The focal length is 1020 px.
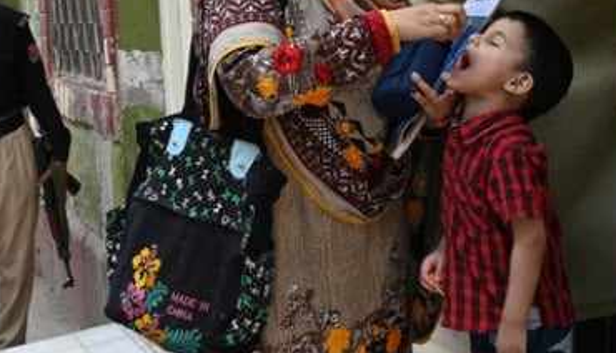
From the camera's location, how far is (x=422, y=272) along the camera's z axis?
1.98 m

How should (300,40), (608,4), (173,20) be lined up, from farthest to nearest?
1. (173,20)
2. (608,4)
3. (300,40)

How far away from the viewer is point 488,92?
183 centimetres

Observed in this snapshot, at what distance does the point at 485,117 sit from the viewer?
1829 mm

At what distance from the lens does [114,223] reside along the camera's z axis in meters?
2.18

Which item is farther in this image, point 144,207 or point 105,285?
point 105,285

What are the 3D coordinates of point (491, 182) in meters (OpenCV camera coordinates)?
(0.32, 0.01, 1.78)

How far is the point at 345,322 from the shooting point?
198cm

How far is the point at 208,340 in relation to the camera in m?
1.91

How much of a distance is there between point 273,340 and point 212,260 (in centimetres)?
19

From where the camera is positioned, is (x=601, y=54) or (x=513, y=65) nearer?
(x=513, y=65)

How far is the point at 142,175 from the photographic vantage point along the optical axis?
2.06 m

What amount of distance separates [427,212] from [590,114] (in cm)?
46

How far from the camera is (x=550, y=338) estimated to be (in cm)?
196

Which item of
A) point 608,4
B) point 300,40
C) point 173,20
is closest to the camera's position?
point 300,40

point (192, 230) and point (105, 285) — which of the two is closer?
point (192, 230)

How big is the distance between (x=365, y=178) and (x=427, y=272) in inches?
8.5

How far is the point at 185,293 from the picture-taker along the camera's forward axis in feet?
6.40

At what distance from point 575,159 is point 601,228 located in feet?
0.59

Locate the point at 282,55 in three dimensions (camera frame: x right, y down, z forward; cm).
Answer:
(-4, -20, 172)

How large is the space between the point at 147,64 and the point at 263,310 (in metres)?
2.83

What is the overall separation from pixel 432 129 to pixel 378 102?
0.59 ft

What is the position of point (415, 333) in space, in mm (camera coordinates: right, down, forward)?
(225, 329, 2148)
